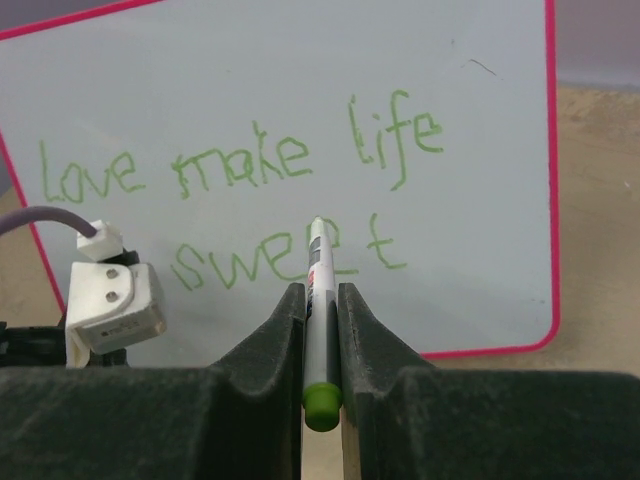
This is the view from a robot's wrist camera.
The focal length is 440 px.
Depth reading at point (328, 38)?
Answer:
About 0.289 metres.
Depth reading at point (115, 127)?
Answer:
About 0.331 metres.
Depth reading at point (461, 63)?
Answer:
About 0.280 metres.
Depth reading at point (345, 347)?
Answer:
About 0.096 metres.
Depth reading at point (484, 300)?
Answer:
About 0.326 metres.
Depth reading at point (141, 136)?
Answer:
About 0.330 metres.
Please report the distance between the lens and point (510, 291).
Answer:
I'd estimate 0.322 metres.
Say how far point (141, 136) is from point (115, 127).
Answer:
Somewhere around 0.021 metres.
